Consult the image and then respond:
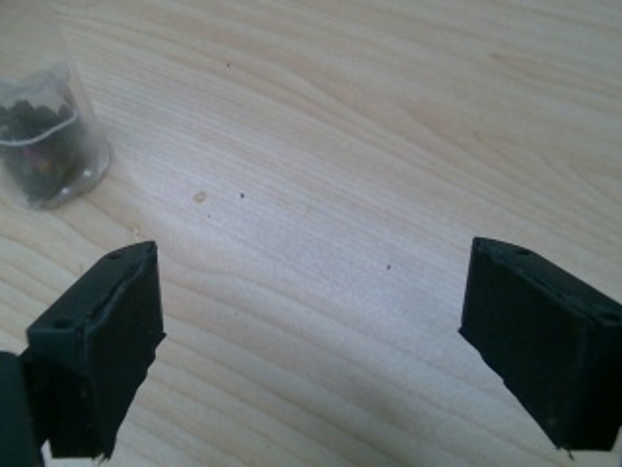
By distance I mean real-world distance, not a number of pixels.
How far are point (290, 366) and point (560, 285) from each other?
8.7cm

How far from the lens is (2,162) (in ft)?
0.512

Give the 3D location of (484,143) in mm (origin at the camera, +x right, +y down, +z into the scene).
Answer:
(75, -39, 189)

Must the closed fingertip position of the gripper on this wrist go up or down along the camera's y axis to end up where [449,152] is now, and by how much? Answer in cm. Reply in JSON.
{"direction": "up", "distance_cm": 4.1}

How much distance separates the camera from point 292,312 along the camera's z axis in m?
0.148

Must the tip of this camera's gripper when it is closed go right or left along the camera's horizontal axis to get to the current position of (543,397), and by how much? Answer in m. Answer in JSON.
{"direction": "right", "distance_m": 0.041}

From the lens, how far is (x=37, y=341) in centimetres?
5.9

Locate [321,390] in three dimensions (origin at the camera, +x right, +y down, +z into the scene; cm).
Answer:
(0.3, 5.0, 13.5)

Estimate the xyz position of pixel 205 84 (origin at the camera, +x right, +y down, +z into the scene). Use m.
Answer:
(-0.052, -0.073, 0.205)

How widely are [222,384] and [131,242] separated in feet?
0.220

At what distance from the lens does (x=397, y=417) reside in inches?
5.21

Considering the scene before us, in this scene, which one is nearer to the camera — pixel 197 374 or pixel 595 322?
pixel 595 322

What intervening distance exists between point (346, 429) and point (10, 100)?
0.168 m

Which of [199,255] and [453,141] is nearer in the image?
[199,255]

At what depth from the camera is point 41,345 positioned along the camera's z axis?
0.194 ft

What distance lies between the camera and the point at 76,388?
0.061 m

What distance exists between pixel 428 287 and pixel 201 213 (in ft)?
0.299

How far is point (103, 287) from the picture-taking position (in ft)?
0.237

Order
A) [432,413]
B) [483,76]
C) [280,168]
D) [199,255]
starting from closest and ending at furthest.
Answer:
[432,413]
[199,255]
[280,168]
[483,76]

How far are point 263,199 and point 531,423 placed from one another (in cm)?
11.8

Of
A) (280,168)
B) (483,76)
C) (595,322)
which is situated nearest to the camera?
(595,322)

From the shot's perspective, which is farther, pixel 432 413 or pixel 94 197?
pixel 94 197

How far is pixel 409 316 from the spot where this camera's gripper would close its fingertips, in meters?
0.054

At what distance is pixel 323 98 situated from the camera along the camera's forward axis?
201 millimetres

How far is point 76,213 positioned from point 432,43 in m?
0.189

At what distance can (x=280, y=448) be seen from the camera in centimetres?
12.6

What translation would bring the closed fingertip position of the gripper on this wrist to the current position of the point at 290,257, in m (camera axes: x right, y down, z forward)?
(-0.008, 0.003, 0.046)
